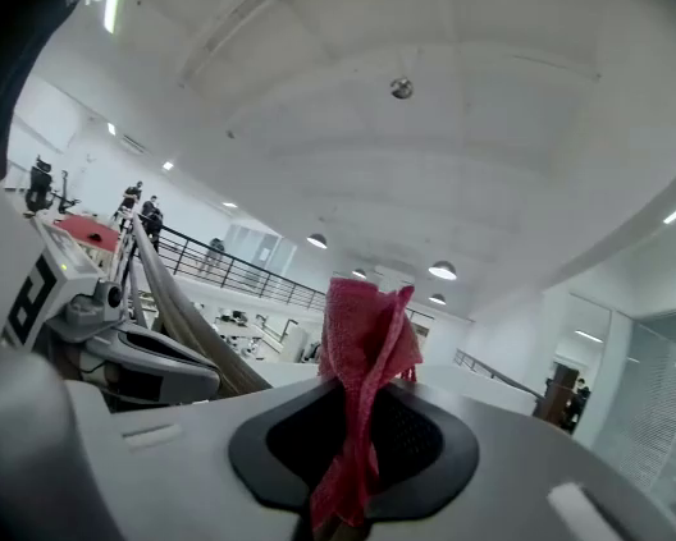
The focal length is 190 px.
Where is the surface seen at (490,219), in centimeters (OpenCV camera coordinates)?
(257.0, -92.7, 264.1)

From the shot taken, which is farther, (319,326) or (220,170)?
(319,326)

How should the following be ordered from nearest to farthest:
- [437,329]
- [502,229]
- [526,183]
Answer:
[526,183] → [502,229] → [437,329]

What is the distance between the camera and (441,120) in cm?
182.4

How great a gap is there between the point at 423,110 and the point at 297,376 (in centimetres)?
324.8

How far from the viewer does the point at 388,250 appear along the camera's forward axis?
17.985 ft

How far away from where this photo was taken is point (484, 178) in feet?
7.036

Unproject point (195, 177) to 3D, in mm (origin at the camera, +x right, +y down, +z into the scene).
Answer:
(-2865, -1871, 3269)

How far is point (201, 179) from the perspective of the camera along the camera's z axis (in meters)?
3.362

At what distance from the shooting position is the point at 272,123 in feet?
9.575

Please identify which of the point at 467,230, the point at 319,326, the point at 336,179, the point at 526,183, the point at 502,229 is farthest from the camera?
the point at 319,326

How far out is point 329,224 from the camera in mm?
5604

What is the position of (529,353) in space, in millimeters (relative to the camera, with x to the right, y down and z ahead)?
(2193, 944, 1462)

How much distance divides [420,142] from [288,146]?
242.9cm

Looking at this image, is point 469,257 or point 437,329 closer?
point 469,257

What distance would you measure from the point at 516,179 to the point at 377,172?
218.9cm

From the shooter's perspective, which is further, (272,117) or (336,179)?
(336,179)

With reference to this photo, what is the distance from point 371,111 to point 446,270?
102.44 inches

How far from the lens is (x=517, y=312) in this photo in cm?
213.4

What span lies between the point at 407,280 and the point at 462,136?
4.357 m

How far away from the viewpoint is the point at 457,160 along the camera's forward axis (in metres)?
2.177

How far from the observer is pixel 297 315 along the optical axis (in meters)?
6.391

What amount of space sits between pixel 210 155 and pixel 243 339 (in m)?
4.681
